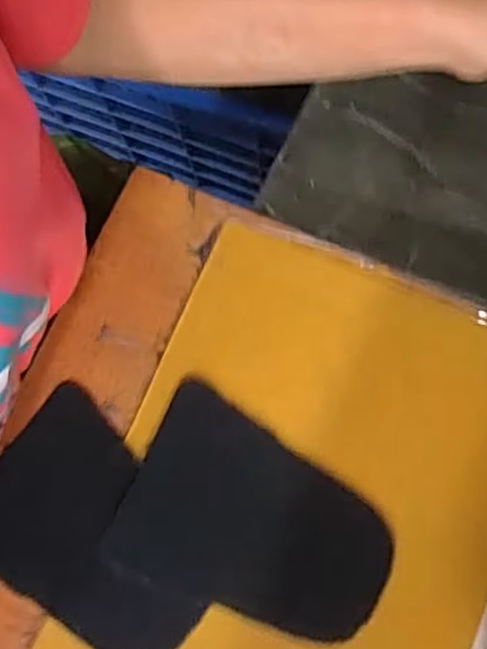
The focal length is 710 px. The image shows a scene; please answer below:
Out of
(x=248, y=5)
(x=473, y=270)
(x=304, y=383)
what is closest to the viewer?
(x=248, y=5)

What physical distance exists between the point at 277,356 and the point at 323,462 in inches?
2.41

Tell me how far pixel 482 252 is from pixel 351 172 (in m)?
0.095

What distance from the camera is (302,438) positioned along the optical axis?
391 millimetres

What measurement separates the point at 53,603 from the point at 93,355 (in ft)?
0.427

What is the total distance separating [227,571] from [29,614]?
0.108 meters

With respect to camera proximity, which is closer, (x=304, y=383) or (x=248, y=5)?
(x=248, y=5)

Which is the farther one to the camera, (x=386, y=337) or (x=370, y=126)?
(x=370, y=126)

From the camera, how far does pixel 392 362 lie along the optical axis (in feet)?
1.287

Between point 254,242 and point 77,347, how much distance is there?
11.9 cm

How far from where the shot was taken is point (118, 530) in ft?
1.240

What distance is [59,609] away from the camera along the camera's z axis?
0.379 meters

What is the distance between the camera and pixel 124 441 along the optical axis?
394 millimetres

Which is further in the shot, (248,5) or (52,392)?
(52,392)

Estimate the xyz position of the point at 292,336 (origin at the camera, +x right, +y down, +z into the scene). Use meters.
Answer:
(0.027, 0.006, 0.396)

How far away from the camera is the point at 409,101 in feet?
1.538

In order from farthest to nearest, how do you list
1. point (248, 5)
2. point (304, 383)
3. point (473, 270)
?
point (473, 270)
point (304, 383)
point (248, 5)

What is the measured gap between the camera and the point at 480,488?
1.258 ft

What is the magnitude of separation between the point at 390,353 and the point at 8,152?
0.768 feet

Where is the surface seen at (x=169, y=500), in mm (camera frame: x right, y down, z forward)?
(-40, 93, 386)

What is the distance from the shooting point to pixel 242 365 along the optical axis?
0.396m

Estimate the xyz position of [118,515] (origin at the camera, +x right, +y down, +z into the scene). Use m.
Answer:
(-0.066, 0.099, 0.381)

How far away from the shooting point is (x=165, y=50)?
0.371 m
